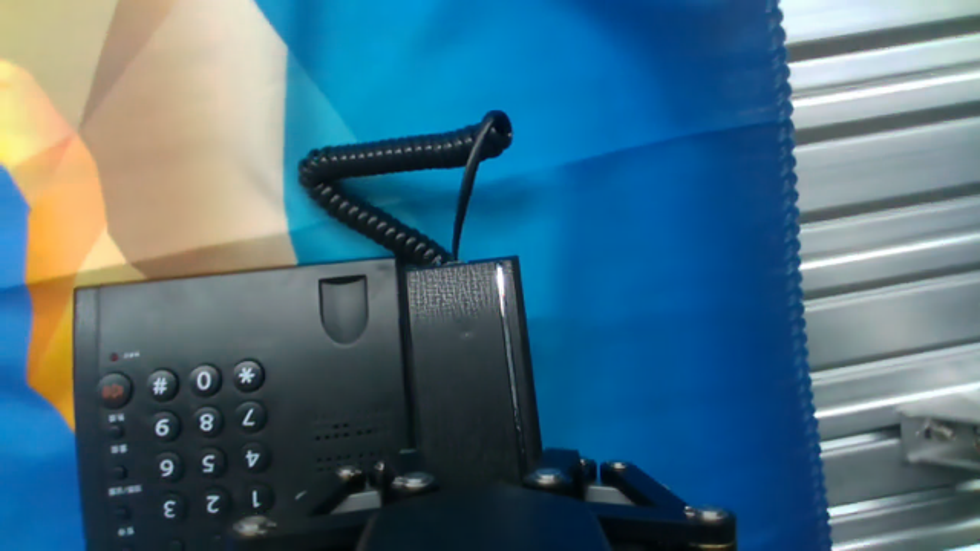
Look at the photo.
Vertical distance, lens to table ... 32.2 cm
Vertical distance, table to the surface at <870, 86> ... 0.0 cm
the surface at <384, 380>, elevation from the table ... 2.3 cm
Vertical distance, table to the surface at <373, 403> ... 2.6 cm
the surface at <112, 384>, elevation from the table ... 1.8 cm
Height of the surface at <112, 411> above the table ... 2.0 cm
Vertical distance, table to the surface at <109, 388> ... 1.8 cm
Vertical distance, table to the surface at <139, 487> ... 2.7 cm
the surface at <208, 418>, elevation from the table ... 2.6 cm
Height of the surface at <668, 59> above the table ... 0.0 cm
